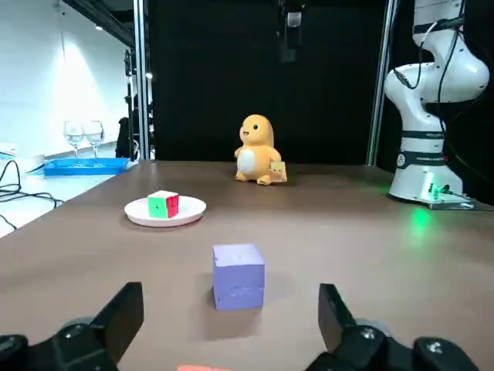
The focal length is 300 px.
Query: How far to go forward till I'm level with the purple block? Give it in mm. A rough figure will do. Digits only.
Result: 200
